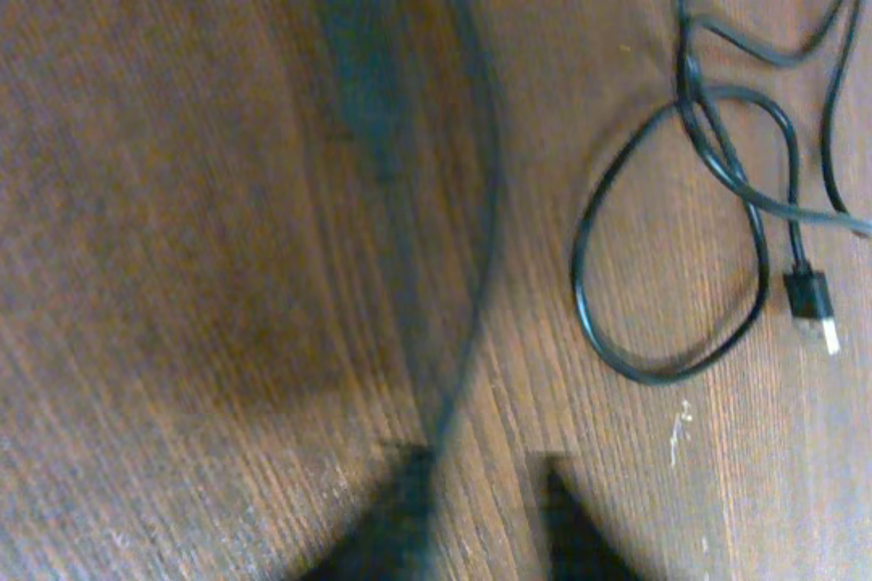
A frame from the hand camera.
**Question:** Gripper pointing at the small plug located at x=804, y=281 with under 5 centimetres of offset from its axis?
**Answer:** No.

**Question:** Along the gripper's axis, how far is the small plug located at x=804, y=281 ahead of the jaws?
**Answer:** Along the tool axis, the small plug located at x=804, y=281 sits beyond the tool tip by 0.098 metres.

